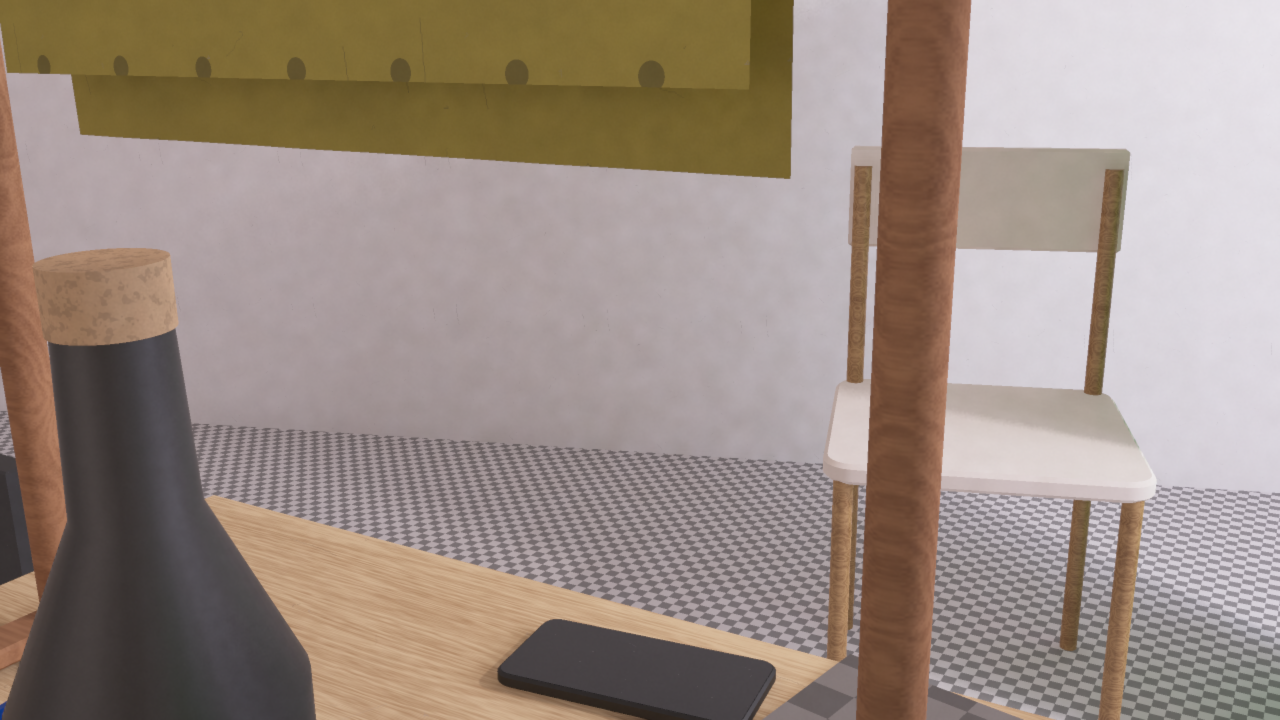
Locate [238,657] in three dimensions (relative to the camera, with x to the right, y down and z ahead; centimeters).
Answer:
(-9.9, 7.4, 29.5)

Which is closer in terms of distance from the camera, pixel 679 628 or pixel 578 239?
pixel 679 628

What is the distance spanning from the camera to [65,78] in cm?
305.2

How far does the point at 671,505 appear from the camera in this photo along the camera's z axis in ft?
8.76

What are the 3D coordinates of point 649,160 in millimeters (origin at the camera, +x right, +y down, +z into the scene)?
(4, -76, 456)

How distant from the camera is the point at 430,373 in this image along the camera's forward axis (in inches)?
120.64

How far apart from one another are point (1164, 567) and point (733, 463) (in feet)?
3.28

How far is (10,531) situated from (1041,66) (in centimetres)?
217.3

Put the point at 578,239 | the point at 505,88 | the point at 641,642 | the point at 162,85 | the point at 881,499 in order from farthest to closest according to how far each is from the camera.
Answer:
the point at 578,239 > the point at 641,642 > the point at 162,85 > the point at 505,88 > the point at 881,499

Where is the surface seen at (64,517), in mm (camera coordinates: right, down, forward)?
(-337, 92, 698)

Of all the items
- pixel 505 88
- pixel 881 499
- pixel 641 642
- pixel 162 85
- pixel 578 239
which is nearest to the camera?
pixel 881 499

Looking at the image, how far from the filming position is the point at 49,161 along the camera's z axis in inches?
123.12

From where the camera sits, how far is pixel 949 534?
2.50 meters

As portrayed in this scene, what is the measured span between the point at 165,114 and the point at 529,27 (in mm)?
256

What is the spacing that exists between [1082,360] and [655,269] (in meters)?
1.01

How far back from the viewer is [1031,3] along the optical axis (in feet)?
8.30

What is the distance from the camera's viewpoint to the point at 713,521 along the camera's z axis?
258.3cm

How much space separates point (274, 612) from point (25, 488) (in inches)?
17.77

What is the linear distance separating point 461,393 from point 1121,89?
1708 millimetres

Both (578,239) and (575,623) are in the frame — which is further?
(578,239)

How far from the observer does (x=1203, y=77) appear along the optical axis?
250.1cm

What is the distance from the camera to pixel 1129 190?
8.503ft
